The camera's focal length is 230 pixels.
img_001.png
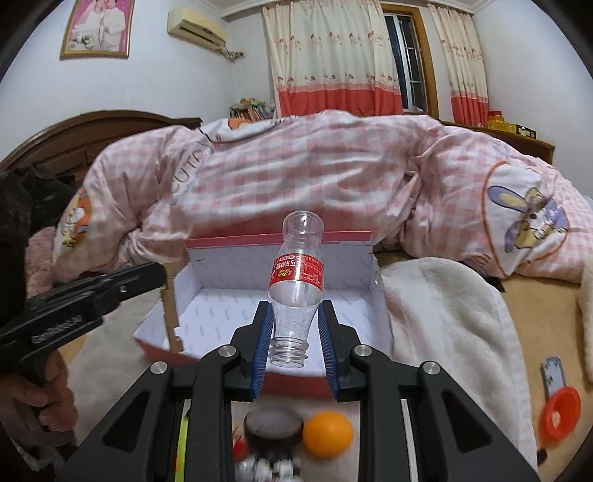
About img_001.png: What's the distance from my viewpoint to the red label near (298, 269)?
Maybe 11.9 centimeters.
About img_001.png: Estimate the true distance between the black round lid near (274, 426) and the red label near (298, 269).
My estimate is 13.0 centimeters.
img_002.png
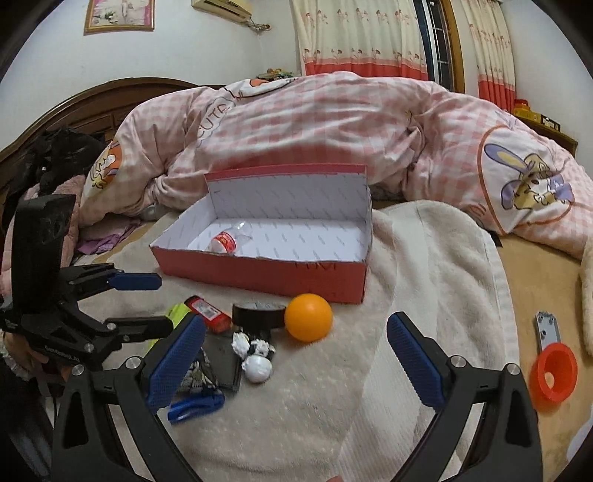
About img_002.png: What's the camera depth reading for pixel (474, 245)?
22.3 centimeters.
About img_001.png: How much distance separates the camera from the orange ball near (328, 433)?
Close to 12.3 centimeters.
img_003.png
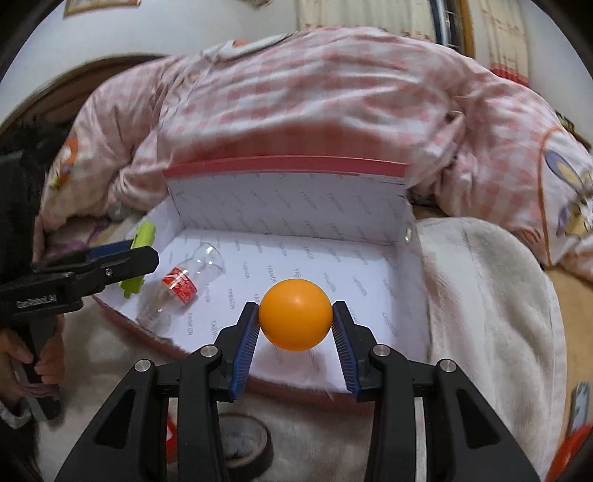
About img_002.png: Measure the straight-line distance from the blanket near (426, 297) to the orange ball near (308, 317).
About 11.8 centimeters.
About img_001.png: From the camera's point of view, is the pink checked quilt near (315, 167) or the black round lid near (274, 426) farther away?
I think the pink checked quilt.
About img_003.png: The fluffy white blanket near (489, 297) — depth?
About 15.4 centimeters.
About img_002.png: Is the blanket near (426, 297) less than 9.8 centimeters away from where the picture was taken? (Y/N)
N
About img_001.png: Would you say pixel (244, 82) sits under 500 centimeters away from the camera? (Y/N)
Y
